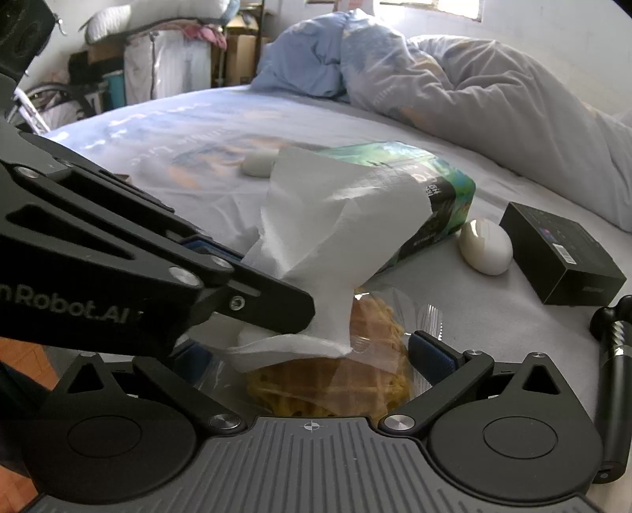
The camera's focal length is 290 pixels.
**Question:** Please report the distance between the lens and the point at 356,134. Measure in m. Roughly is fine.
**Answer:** roughly 0.47 metres

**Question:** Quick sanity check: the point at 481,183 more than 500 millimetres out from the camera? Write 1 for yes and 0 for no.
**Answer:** 0

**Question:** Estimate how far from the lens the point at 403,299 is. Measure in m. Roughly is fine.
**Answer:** roughly 0.18 metres

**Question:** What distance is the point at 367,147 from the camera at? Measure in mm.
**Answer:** roughly 226 millimetres

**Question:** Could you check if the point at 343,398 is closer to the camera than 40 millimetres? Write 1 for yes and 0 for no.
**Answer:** 0

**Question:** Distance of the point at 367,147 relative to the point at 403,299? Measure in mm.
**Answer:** roughly 127 millimetres

